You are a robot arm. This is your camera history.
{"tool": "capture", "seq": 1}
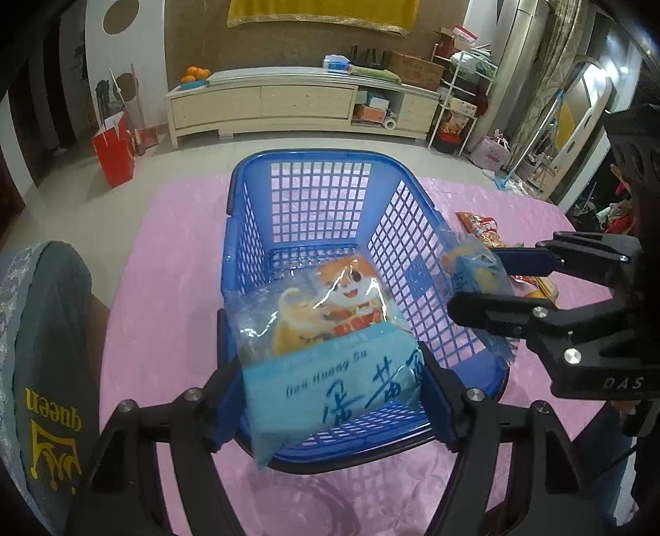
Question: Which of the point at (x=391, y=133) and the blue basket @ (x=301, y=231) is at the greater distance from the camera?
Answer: I think the point at (x=391, y=133).

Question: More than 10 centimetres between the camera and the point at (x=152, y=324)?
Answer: yes

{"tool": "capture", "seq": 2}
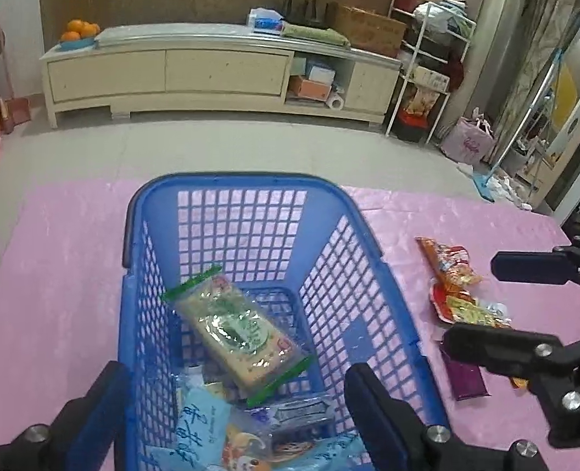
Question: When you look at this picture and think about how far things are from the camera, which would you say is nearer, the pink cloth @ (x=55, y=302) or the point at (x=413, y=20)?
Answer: I'd say the pink cloth @ (x=55, y=302).

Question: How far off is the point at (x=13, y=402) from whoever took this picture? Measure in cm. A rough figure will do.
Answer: About 19 centimetres.

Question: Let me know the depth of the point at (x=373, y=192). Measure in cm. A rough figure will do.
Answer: About 51 centimetres from the camera.

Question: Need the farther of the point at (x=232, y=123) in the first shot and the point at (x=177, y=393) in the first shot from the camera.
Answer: I think the point at (x=232, y=123) in the first shot.

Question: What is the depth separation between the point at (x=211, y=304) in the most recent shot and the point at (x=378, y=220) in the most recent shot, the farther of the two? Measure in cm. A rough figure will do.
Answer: About 19 centimetres.

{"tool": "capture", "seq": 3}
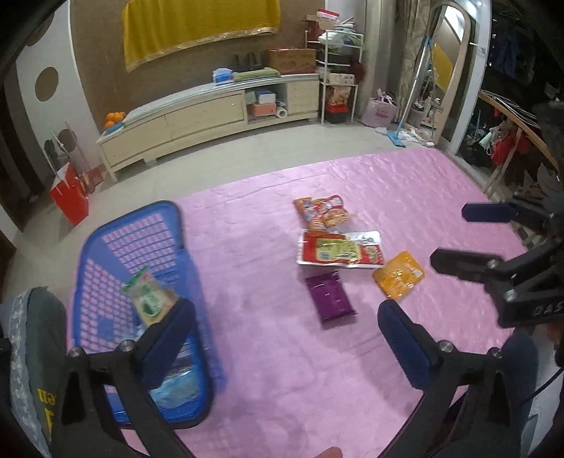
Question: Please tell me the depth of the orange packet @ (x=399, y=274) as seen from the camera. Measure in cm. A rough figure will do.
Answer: 31 centimetres, roughly.

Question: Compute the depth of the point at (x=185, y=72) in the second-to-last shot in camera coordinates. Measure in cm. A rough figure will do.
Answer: The depth is 130 centimetres.

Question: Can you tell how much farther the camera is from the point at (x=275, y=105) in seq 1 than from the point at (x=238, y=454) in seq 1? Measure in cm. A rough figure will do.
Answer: Roughly 99 centimetres farther from the camera.

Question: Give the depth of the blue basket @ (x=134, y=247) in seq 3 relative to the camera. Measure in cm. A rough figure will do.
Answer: Approximately 27 centimetres.

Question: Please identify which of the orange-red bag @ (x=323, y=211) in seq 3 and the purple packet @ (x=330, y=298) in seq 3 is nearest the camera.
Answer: The purple packet is nearer.

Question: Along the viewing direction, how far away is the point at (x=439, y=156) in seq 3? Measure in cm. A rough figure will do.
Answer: Approximately 54 centimetres.

